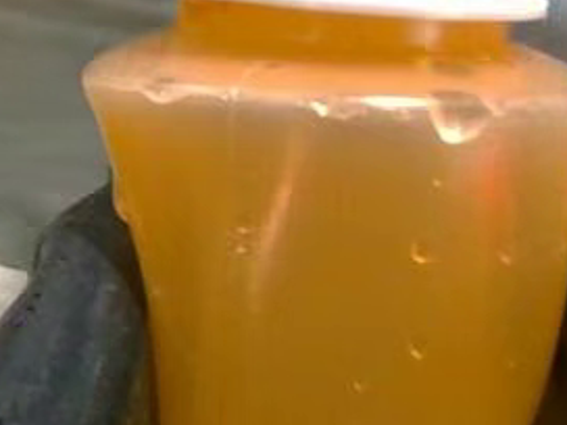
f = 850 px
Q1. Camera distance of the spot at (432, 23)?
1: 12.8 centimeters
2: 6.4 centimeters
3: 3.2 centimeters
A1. 2: 6.4 centimeters

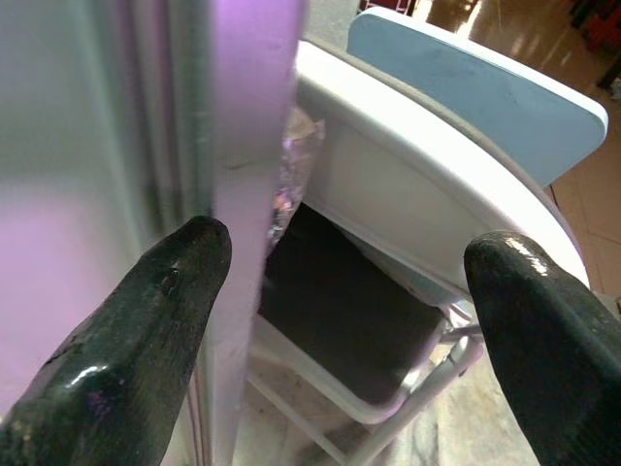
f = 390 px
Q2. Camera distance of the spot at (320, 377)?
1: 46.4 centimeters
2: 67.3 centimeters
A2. 1: 46.4 centimeters

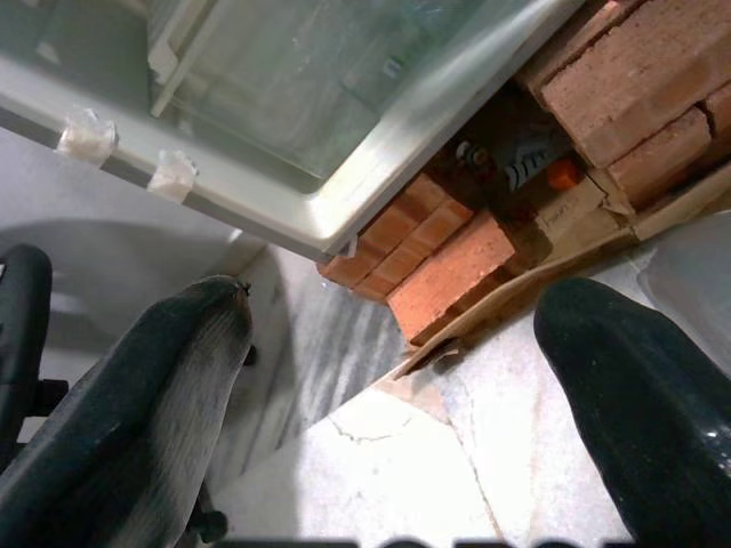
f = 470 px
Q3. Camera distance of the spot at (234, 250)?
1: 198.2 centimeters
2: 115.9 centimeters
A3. 2: 115.9 centimeters

